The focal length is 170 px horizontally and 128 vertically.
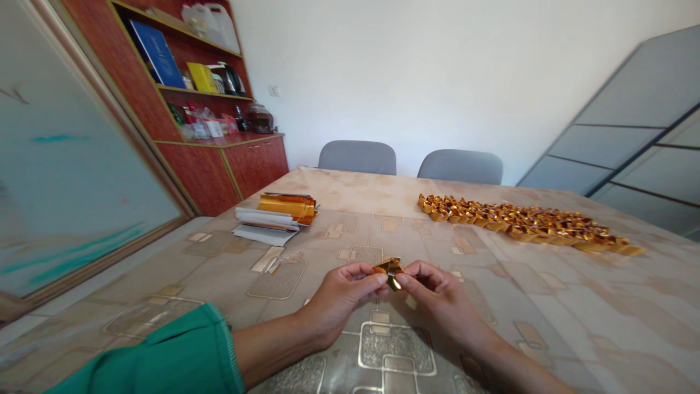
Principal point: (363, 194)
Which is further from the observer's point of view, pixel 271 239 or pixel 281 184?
pixel 281 184

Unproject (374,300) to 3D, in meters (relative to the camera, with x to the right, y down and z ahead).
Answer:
(0.016, 0.211, 0.259)

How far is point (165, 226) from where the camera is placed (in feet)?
4.277

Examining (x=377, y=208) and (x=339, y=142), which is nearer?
(x=377, y=208)

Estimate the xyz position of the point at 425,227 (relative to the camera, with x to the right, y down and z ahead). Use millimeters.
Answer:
(164, 114, 454)

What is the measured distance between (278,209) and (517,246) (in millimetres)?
603

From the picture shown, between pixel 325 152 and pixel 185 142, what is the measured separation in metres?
0.932

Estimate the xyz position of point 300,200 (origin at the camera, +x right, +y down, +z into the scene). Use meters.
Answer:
(-0.164, 0.019, 0.452)

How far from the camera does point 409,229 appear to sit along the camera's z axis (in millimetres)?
436

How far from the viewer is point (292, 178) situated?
0.682 meters

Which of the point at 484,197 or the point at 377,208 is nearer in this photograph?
the point at 377,208

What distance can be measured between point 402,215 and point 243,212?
388mm

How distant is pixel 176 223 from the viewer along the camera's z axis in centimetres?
134.9

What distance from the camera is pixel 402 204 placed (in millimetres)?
559

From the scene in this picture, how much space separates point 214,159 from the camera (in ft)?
3.521

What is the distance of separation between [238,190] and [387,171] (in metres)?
1.116

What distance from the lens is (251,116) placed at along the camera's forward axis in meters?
1.502

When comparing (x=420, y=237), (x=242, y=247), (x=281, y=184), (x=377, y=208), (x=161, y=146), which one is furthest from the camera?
(x=161, y=146)

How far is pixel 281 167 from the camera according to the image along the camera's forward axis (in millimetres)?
1800

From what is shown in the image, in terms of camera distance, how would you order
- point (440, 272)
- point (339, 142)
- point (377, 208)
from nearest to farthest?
point (440, 272)
point (377, 208)
point (339, 142)

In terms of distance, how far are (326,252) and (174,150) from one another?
4.718ft

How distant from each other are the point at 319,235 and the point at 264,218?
0.124 meters

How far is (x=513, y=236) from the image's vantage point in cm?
44.3
